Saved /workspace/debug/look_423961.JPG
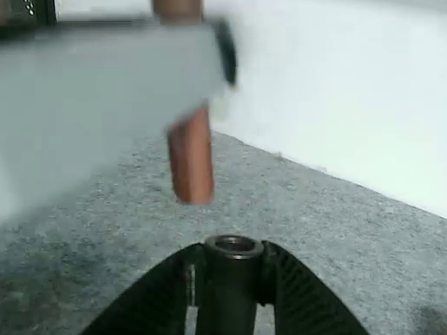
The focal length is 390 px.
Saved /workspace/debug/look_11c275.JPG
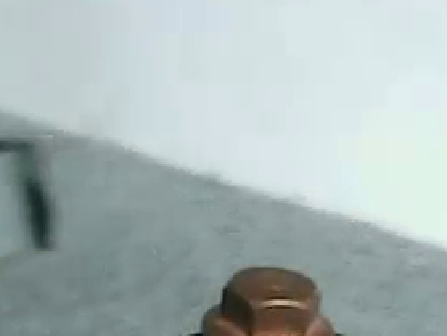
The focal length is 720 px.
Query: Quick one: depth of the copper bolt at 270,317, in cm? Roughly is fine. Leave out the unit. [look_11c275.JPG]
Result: 11
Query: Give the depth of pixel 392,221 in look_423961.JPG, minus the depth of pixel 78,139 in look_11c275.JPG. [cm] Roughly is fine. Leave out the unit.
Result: -17
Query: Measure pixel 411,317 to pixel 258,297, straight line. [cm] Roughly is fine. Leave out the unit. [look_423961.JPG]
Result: 23
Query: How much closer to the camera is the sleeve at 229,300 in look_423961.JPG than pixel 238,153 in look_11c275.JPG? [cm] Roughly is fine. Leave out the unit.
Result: 41
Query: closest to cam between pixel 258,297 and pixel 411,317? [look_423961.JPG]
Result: pixel 258,297
